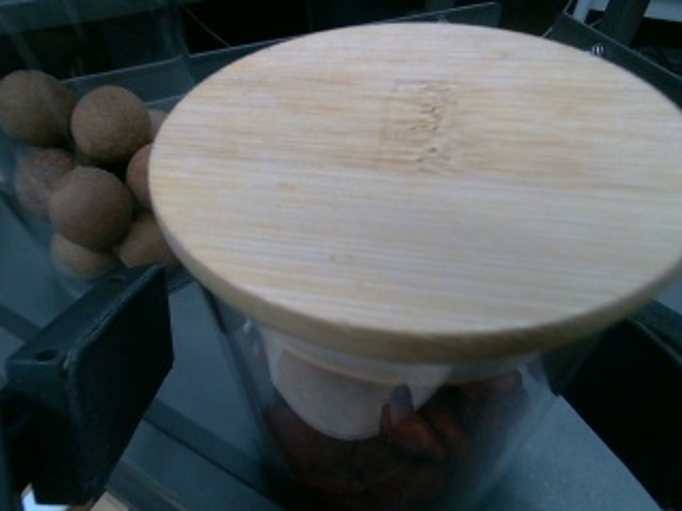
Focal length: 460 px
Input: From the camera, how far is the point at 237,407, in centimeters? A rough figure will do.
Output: About 12 centimeters.
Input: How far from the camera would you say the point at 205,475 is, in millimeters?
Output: About 93 millimeters.
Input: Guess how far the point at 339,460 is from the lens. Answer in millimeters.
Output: I'd estimate 66 millimeters.
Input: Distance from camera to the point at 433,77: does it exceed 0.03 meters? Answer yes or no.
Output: yes
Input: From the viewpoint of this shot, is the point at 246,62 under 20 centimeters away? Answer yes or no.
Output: yes
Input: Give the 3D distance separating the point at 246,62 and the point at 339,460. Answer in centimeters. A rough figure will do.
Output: Estimated: 6 centimeters.
